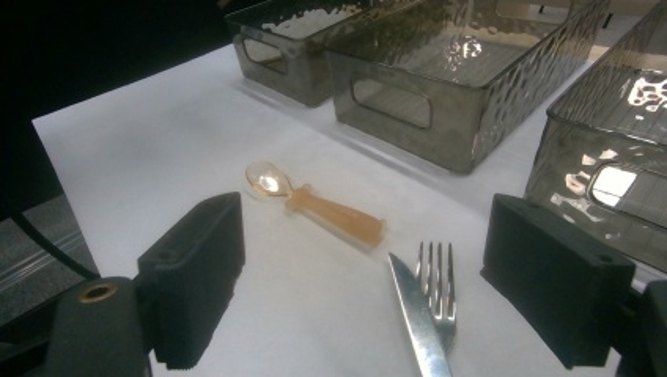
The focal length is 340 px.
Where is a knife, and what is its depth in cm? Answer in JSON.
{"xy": [430, 351], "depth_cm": 17.6}
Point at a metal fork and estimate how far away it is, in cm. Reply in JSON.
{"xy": [442, 303], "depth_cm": 19.7}
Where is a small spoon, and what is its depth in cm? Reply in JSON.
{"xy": [353, 223], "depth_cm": 24.0}
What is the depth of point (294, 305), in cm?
21.0
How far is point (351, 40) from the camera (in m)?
0.324
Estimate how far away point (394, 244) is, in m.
0.233
